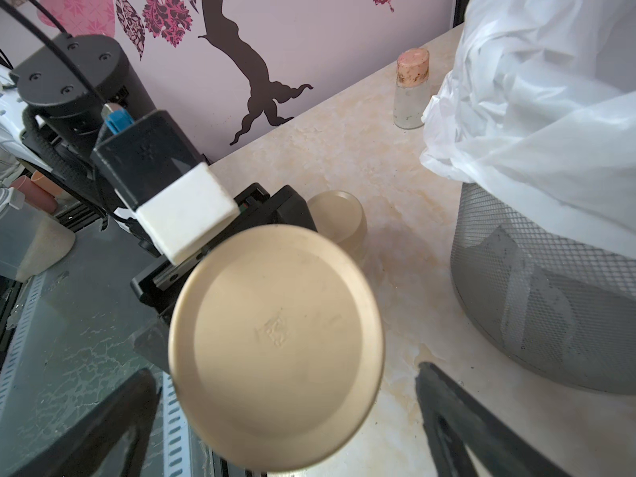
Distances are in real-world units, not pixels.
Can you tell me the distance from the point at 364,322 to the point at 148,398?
8.3 cm

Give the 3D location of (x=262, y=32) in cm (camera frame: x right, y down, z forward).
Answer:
(-12.2, -41.4, 55.3)

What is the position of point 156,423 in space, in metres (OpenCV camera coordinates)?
(-0.230, 0.245, 0.361)

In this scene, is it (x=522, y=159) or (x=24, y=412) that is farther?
(x=24, y=412)

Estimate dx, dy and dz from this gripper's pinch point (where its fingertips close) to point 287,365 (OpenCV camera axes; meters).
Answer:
(-0.001, -0.001, 0.011)

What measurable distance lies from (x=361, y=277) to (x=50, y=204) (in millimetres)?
1044

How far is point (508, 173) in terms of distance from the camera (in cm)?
15.3

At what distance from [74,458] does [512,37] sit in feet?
0.696

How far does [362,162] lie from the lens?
20.56 inches

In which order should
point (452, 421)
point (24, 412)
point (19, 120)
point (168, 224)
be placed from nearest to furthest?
point (452, 421)
point (168, 224)
point (19, 120)
point (24, 412)

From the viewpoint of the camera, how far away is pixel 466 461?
8.6 cm

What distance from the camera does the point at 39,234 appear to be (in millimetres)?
557

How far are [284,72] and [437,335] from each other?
1.976 feet

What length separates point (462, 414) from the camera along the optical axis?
3.09 inches

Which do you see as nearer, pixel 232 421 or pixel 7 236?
pixel 232 421

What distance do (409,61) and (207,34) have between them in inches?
15.75

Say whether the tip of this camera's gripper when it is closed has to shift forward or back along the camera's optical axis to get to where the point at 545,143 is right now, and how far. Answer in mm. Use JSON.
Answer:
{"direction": "forward", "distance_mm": 24}

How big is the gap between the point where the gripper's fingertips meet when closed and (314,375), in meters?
0.014

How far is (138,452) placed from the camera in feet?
0.264

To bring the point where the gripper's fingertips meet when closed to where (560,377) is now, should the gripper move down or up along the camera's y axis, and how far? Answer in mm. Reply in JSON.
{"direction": "down", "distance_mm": 75}

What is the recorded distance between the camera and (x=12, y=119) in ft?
0.684

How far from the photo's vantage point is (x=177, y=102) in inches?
22.63

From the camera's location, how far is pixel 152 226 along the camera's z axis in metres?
0.105

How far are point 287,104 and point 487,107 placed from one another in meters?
0.627

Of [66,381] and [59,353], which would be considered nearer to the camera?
[66,381]

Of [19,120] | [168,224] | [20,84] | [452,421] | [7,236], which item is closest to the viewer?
[452,421]

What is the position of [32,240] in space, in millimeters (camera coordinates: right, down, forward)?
(-668, 6, 548)
